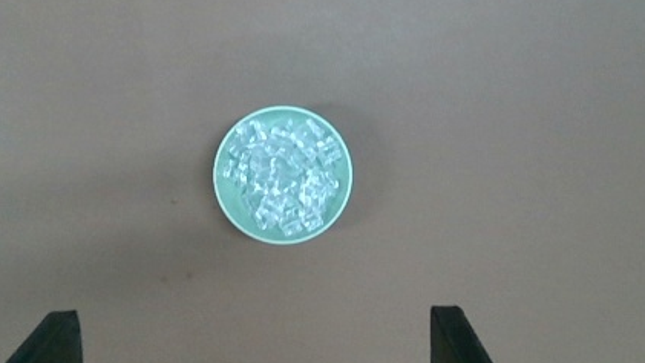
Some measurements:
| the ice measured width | 10.8 cm |
